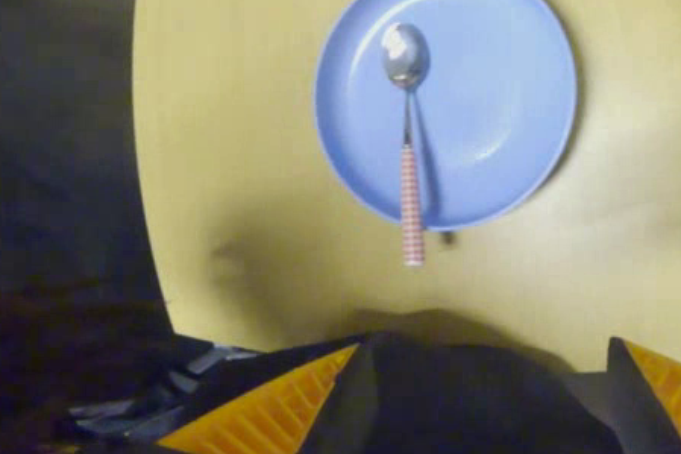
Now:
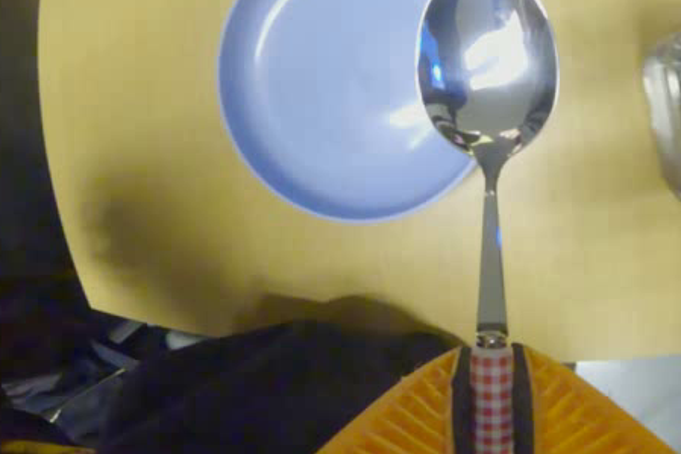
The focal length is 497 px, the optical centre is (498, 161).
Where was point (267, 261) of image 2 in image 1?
[357, 277]
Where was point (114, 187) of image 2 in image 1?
[208, 213]
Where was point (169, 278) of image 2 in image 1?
[259, 300]
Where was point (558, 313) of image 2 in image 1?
[635, 312]
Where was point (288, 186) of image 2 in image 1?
[381, 200]
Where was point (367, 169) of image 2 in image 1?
[452, 183]
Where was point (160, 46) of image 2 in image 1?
[255, 81]
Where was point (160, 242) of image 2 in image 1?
[252, 262]
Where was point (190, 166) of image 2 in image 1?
[285, 188]
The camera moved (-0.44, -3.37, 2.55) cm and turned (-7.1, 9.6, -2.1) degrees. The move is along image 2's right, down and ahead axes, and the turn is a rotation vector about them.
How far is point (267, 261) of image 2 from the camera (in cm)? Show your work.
In image 1: (357, 277)
Lens distortion: too large to triangulate
Estimated depth: about 35.2 cm
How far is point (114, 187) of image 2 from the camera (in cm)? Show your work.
In image 1: (208, 213)
Lens distortion: too large to triangulate
Estimated depth: about 37.6 cm
